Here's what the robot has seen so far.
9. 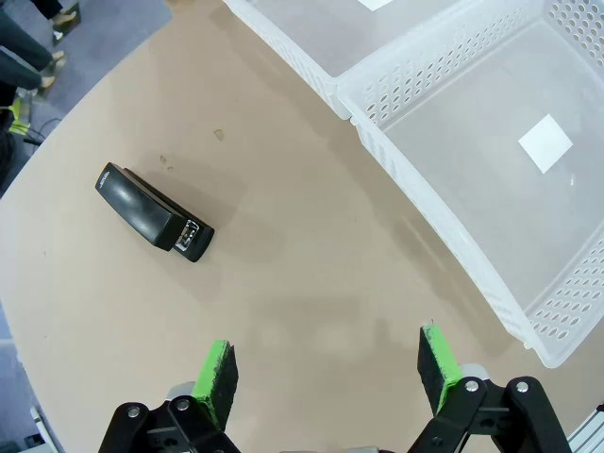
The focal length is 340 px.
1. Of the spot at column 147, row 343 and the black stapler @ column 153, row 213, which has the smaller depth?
Measured from the camera, the closer of the spot at column 147, row 343 and the black stapler @ column 153, row 213 is the black stapler @ column 153, row 213.
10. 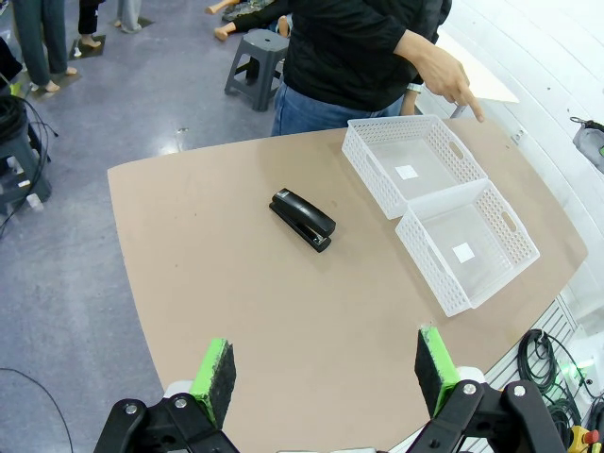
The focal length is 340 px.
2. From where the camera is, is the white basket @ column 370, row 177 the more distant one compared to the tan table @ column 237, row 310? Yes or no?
yes
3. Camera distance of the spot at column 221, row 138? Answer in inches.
From where the picture was taken, the spot at column 221, row 138 is about 73.4 in away.
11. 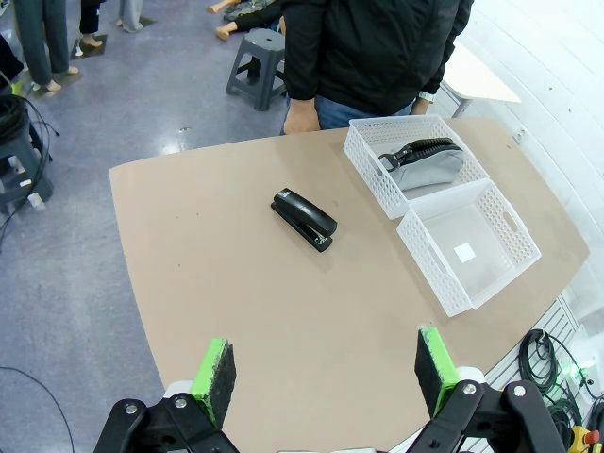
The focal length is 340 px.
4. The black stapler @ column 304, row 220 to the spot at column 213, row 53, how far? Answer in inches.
The direct distance between the black stapler @ column 304, row 220 and the spot at column 213, row 53 works out to 93.7 in.
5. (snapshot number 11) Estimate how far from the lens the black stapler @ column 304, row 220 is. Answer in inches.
The camera is separated from the black stapler @ column 304, row 220 by 21.2 in.
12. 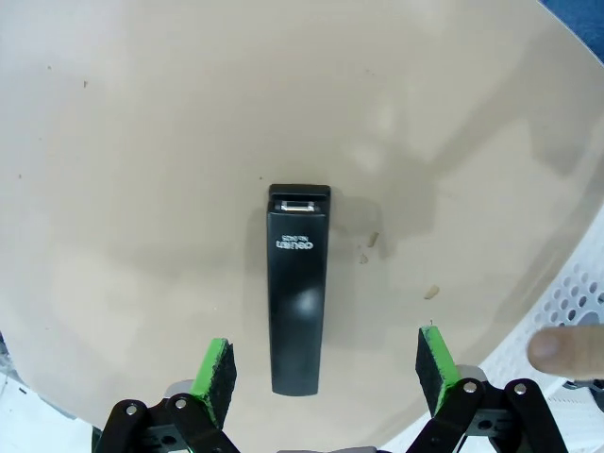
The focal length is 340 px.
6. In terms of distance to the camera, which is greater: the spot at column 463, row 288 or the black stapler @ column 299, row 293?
For the spot at column 463, row 288 versus the black stapler @ column 299, row 293, the deeper object is the spot at column 463, row 288.
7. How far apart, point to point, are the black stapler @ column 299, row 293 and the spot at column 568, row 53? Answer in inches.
The Euclidean distance from the black stapler @ column 299, row 293 to the spot at column 568, row 53 measures 8.1 in.
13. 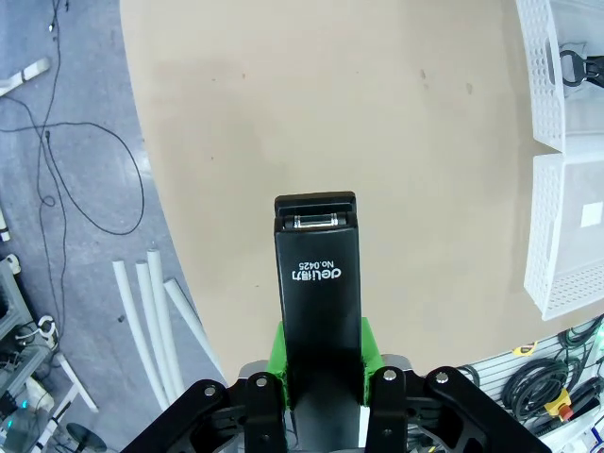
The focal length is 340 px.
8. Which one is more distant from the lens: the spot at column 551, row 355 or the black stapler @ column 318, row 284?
Of the spot at column 551, row 355 and the black stapler @ column 318, row 284, the one farther from the camera is the spot at column 551, row 355.
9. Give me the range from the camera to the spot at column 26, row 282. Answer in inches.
The depth of the spot at column 26, row 282 is 57.1 in.
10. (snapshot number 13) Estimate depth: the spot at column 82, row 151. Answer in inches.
The spot at column 82, row 151 is at a depth of 47.6 in.
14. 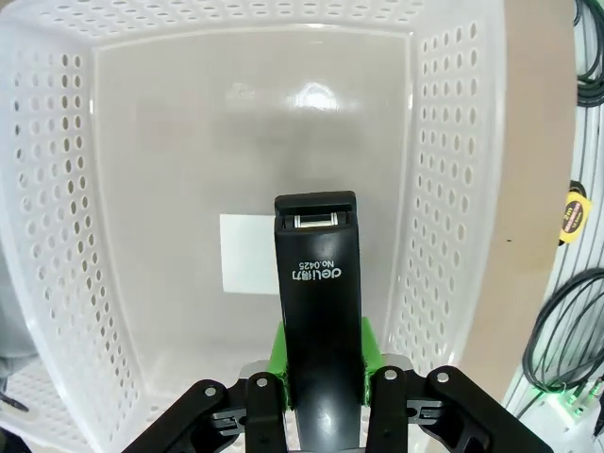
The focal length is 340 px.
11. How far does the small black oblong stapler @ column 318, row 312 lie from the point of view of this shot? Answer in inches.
In camera coordinates, the small black oblong stapler @ column 318, row 312 has a depth of 4.5 in.
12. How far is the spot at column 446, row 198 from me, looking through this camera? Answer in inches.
Looking through the camera, the spot at column 446, row 198 is about 5.6 in away.
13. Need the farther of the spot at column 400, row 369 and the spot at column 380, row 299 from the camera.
Ranking the spot at column 400, row 369 and the spot at column 380, row 299 by depth, the farther comes out as the spot at column 380, row 299.
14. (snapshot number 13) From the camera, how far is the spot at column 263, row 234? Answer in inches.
The distance between the camera and the spot at column 263, row 234 comes out to 15.7 in.
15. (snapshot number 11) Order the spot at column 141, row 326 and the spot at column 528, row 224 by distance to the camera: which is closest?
Between the spot at column 141, row 326 and the spot at column 528, row 224, the one closer to the camera is the spot at column 528, row 224.
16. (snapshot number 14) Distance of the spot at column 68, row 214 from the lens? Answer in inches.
From where the picture was taken, the spot at column 68, row 214 is about 6.4 in away.
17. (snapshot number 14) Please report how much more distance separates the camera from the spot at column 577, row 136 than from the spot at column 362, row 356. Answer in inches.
From the camera, the spot at column 577, row 136 is more distant than the spot at column 362, row 356 by 7.6 in.
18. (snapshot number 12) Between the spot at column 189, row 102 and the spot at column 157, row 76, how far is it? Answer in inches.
The spot at column 157, row 76 and the spot at column 189, row 102 sit about 0.9 in from each other.
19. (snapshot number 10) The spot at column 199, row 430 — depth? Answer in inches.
The z-distance from the camera to the spot at column 199, row 430 is 3.4 in.
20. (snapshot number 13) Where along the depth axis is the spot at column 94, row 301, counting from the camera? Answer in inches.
The z-distance from the camera to the spot at column 94, row 301 is 59.1 in.
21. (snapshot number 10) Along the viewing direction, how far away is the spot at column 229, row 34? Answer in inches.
The scene depth at the spot at column 229, row 34 is 97.4 in.
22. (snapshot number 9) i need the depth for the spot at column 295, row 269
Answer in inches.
The estimated depth of the spot at column 295, row 269 from the camera is 10.3 in.
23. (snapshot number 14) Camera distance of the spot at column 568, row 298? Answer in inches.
The camera sees the spot at column 568, row 298 at a depth of 16.0 in.
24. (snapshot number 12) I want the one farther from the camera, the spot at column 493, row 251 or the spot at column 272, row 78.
Of the spot at column 493, row 251 and the spot at column 272, row 78, the more distant from the viewpoint is the spot at column 493, row 251.
